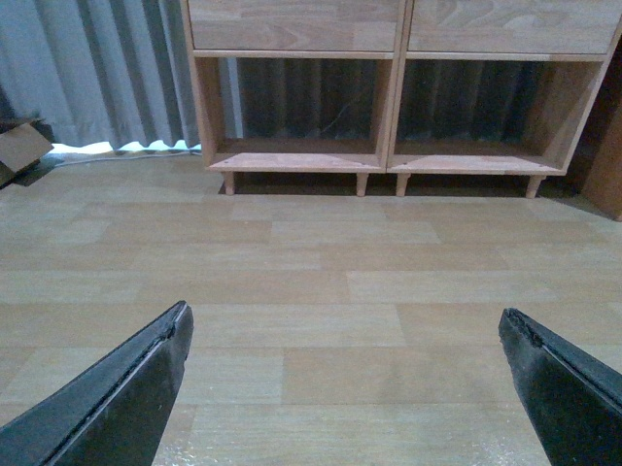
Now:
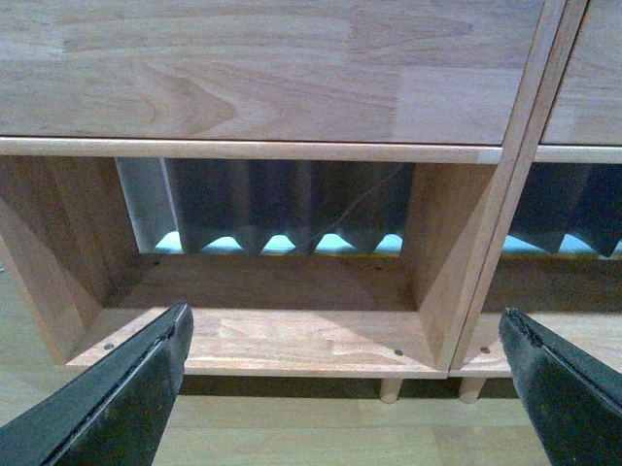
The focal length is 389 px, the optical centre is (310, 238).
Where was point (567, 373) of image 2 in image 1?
on the gripper
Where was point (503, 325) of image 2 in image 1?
on the gripper
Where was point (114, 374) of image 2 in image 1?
on the gripper
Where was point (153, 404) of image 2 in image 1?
on the gripper
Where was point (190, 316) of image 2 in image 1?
on the gripper
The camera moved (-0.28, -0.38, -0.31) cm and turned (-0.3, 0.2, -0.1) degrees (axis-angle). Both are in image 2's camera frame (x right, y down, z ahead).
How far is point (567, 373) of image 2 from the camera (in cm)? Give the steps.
Match in image 1: it moves with the camera, so can't triangulate
Depth by eye ≈ 7.8 cm
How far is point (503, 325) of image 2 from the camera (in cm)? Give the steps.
Match in image 1: it moves with the camera, so can't triangulate
Depth by eye ≈ 10.3 cm
